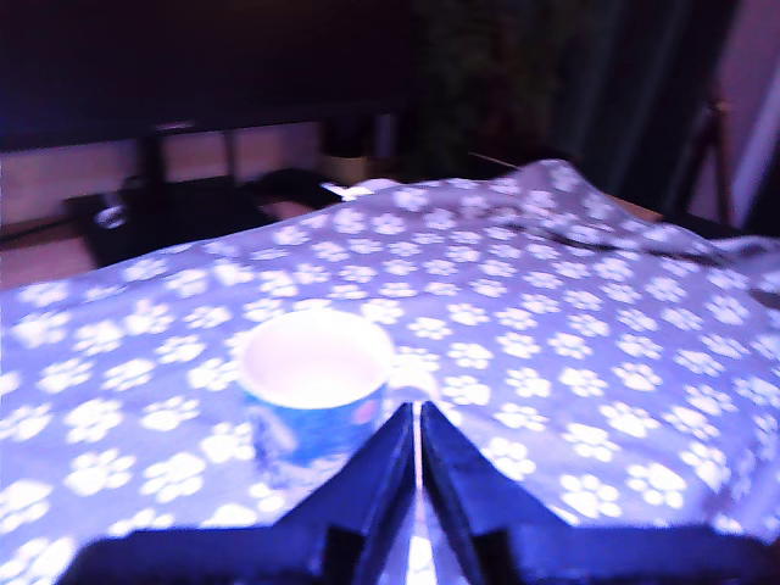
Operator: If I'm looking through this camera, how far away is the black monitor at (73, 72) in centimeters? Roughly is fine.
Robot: I'd say 45 cm.
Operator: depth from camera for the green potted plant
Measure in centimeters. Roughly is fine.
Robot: Maybe 70 cm.
